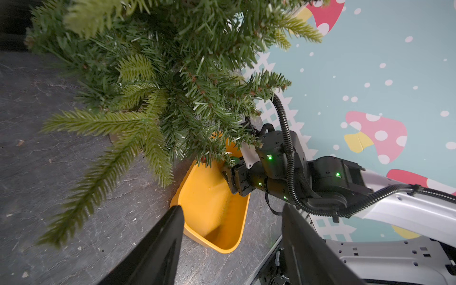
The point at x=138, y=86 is 17 cm above the table.
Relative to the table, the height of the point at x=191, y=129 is 21 cm.
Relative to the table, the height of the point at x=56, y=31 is 21 cm.
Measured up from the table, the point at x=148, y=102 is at 18 cm.
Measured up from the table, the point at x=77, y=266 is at 0 cm.
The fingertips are 25 cm off the table.
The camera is 33 cm above the table.
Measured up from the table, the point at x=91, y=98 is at 19 cm.
